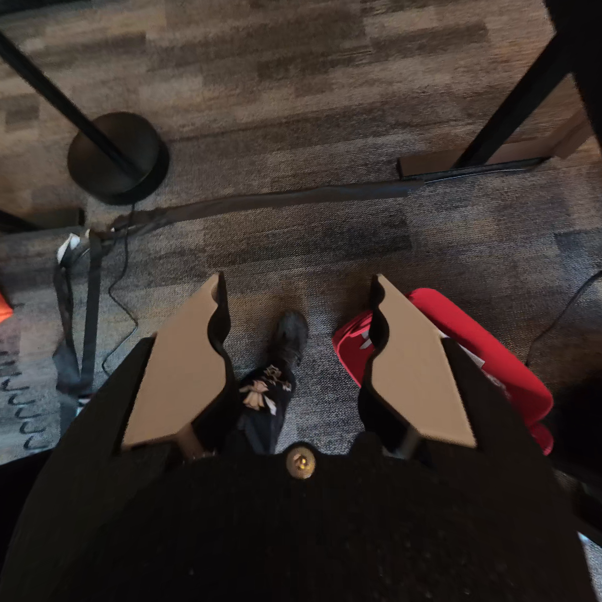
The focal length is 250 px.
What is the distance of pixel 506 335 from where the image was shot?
2.829 ft

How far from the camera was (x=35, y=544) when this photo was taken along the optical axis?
0.145 feet

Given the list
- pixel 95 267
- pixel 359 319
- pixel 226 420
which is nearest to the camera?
pixel 226 420

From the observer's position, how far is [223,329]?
0.330ft

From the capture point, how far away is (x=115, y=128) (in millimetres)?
1021

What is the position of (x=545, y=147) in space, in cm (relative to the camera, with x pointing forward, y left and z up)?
(94.9, -91.7, 57.8)

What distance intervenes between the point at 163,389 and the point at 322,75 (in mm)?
1450

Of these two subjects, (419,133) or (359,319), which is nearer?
(359,319)

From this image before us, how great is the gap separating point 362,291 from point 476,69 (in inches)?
42.61

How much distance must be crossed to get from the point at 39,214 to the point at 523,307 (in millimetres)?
1879

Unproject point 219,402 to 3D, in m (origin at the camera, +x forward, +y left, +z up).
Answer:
(0.068, 0.022, -0.027)

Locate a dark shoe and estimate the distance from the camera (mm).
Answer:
(289, 332), 864 mm

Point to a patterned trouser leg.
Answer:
[267,394]

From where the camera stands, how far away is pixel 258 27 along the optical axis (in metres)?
1.17

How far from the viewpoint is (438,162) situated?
0.96 meters

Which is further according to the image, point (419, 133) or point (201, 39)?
point (201, 39)

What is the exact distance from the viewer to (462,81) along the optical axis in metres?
1.06

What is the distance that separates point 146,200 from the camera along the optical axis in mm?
1036

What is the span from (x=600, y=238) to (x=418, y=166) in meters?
0.69
